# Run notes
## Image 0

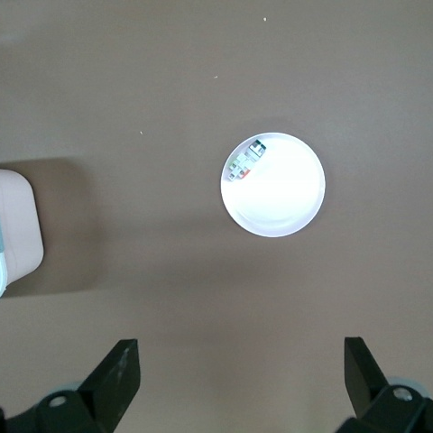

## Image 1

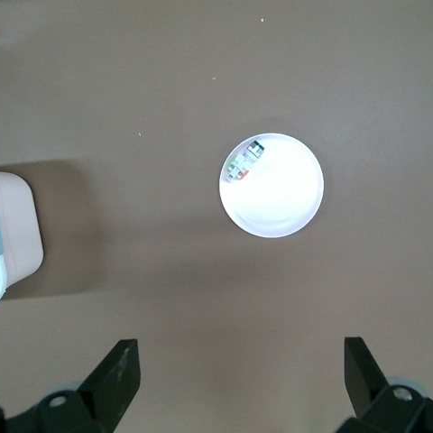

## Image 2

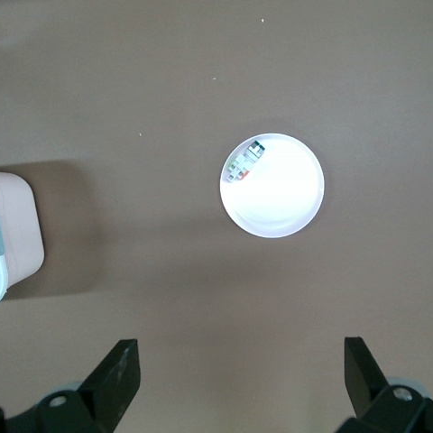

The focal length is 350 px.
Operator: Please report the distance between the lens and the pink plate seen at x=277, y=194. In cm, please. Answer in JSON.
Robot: {"value_cm": 63.1}
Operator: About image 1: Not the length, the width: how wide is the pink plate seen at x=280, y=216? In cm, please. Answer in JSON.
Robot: {"value_cm": 18.6}
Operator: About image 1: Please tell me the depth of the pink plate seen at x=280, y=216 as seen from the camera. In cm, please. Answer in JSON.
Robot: {"value_cm": 63.6}
